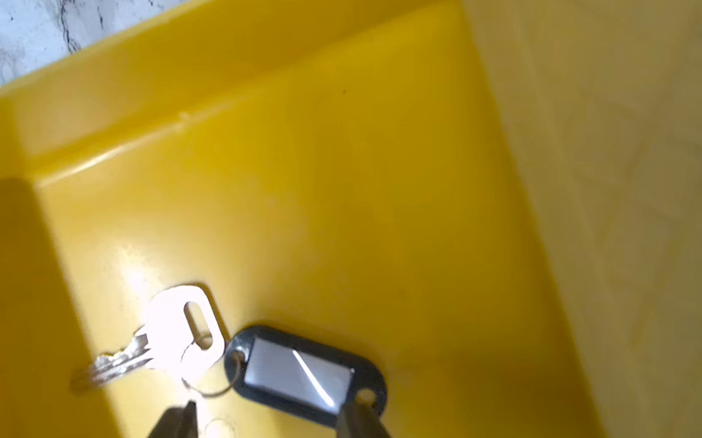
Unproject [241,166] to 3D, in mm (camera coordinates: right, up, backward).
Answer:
(-33, 14, -121)

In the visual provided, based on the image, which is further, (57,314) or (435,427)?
(435,427)

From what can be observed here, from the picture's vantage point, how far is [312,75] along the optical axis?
0.119 m

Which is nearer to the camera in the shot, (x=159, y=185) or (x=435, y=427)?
(x=159, y=185)

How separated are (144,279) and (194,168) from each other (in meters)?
0.035

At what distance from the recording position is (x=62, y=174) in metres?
0.113

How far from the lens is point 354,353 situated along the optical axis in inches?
5.16

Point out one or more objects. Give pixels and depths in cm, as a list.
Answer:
- keys (172, 336): 12.2 cm
- black oblong tag (305, 375): 12.5 cm

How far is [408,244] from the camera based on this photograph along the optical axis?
13.0cm

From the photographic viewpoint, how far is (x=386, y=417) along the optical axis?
0.135 m

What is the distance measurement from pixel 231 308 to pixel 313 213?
3.6cm

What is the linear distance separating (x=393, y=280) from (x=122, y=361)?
0.086m

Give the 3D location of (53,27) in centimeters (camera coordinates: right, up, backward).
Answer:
(-19.3, 11.7, -23.4)

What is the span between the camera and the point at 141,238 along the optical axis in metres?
0.118

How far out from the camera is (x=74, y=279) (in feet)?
0.381

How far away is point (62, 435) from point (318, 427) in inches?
3.19

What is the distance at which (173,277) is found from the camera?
0.121 metres
